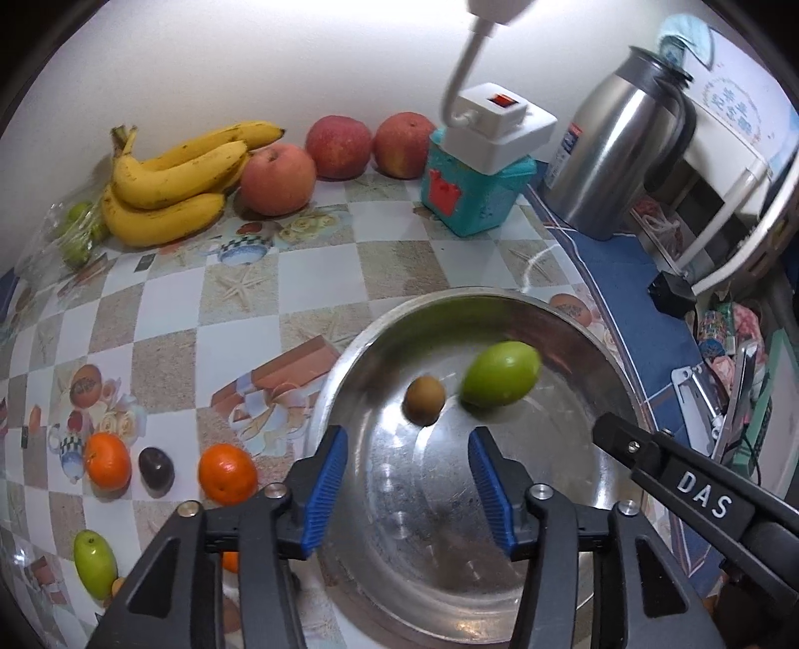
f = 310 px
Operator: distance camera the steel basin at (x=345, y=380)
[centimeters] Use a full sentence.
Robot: From the lens, the steel basin at (x=345, y=380) is about 16.2 cm away.
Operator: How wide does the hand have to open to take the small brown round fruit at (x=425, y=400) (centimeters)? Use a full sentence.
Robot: The estimated width of the small brown round fruit at (x=425, y=400) is 2.4 cm.
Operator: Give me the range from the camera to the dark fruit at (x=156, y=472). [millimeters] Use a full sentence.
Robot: In this image, the depth of the dark fruit at (x=156, y=472) is roughly 129 mm.
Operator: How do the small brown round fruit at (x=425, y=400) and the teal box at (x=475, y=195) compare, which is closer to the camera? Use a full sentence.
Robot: Of the small brown round fruit at (x=425, y=400) and the teal box at (x=475, y=195), the lower depth value goes to the small brown round fruit.
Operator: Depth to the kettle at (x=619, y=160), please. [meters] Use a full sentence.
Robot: The distance between the lens and the kettle at (x=619, y=160) is 0.233 m.
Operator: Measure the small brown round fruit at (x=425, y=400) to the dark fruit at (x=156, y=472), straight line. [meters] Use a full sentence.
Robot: The vector from the small brown round fruit at (x=425, y=400) to the dark fruit at (x=156, y=472) has a length of 0.174 m.
